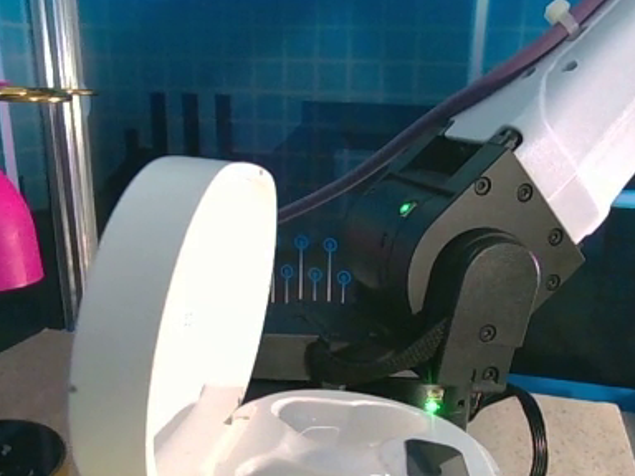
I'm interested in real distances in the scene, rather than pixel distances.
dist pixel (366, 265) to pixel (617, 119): 10.7 centimeters
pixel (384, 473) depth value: 8.1 centimeters
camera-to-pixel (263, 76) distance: 76.2 centimeters
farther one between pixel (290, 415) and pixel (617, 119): pixel (617, 119)
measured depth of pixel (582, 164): 23.1 centimeters
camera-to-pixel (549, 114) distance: 22.9 centimeters
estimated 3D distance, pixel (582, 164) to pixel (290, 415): 17.7 centimeters
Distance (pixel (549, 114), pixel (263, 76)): 57.0 centimeters
